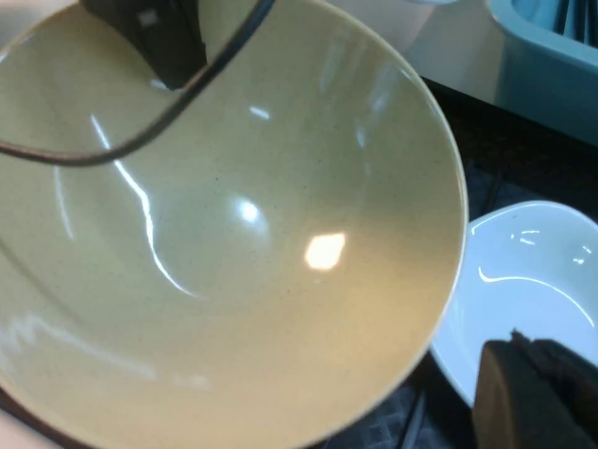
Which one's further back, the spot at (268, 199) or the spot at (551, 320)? the spot at (551, 320)
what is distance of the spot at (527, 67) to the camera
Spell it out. thirty-three centimetres
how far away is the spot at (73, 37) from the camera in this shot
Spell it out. twenty-two centimetres
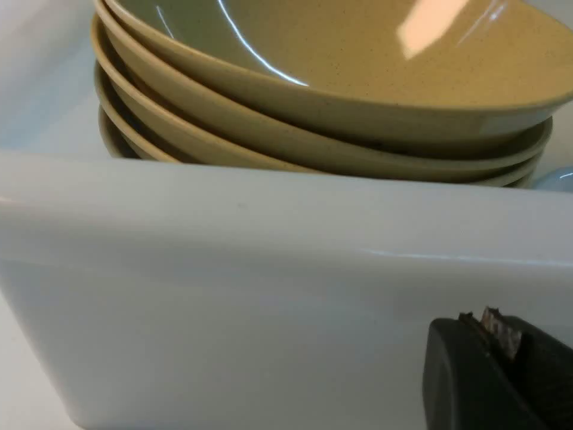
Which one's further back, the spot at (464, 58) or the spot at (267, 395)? the spot at (464, 58)
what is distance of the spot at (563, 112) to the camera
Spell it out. forty-nine centimetres
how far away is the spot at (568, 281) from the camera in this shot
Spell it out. twelve centimetres
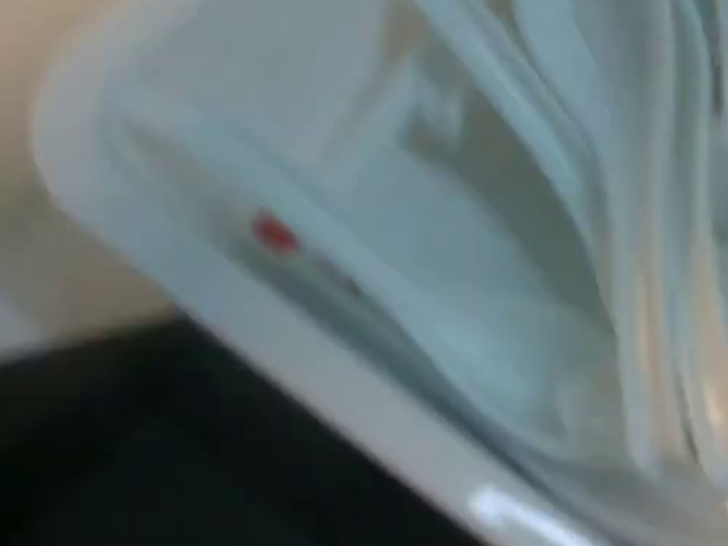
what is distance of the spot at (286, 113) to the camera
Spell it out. thirty-two centimetres
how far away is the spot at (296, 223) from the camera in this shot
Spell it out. thirty centimetres
